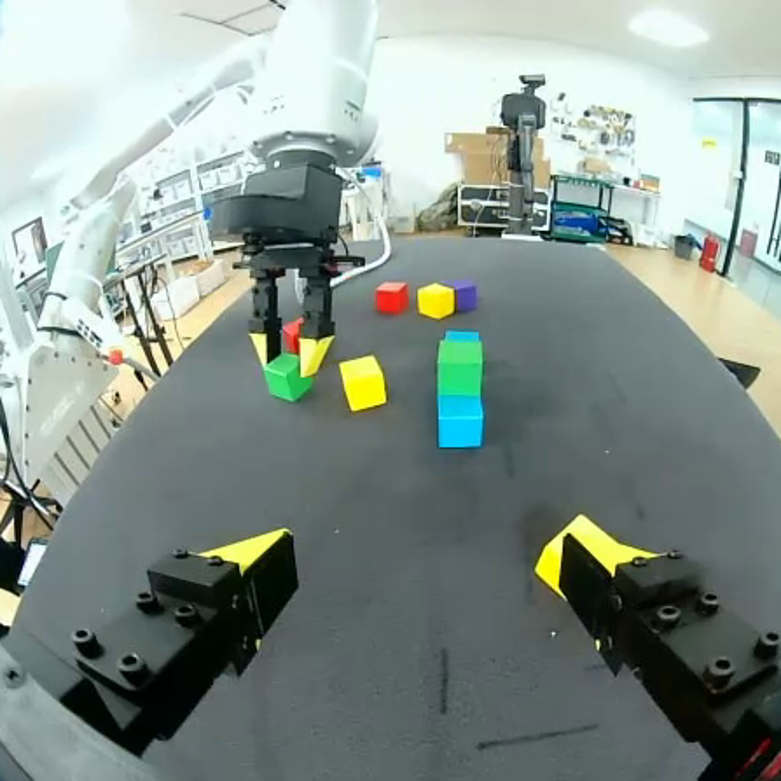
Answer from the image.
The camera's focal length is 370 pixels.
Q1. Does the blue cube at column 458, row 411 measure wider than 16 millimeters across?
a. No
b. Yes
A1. b

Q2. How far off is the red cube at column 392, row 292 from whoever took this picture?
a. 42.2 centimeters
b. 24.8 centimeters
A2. a

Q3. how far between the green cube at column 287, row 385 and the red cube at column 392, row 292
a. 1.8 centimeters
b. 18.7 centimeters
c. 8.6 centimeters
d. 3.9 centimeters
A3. b

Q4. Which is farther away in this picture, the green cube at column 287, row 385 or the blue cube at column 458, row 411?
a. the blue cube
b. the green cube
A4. b

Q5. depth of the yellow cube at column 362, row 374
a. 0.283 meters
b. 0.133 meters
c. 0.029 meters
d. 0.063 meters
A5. a

